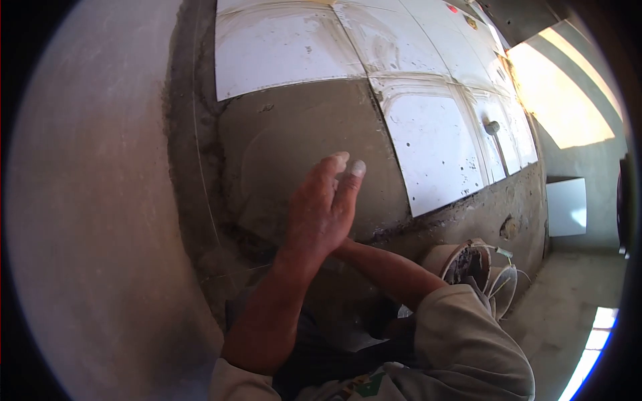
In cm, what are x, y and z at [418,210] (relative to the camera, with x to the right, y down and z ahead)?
(31.7, 1.6, 61.8)

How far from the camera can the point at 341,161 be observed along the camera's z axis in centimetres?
25.7

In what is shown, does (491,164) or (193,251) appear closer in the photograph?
(193,251)

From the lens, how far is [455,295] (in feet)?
0.745

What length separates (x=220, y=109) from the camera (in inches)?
20.68

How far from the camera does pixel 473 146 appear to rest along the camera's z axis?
2.284 feet

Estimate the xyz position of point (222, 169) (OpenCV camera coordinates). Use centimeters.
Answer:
(-27.7, -9.9, 52.8)

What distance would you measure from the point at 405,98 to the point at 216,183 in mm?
687

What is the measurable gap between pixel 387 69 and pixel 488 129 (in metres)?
0.596

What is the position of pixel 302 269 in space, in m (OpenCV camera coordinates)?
(-0.019, 0.067, 0.206)

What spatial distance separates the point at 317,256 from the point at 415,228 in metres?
0.529

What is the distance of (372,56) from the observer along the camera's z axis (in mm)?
617

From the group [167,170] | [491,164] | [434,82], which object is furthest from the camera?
[491,164]

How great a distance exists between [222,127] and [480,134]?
106.9cm

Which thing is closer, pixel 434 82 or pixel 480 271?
pixel 480 271

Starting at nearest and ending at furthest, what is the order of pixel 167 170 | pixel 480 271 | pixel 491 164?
pixel 167 170 → pixel 480 271 → pixel 491 164

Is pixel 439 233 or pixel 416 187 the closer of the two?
pixel 416 187

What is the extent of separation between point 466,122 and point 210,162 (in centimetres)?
101.6

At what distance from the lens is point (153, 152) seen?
0.407 m

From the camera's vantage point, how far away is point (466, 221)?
2.344 feet

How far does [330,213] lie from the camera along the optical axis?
0.209 metres

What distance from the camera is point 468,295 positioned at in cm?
22.0

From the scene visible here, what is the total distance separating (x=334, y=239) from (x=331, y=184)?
0.196ft
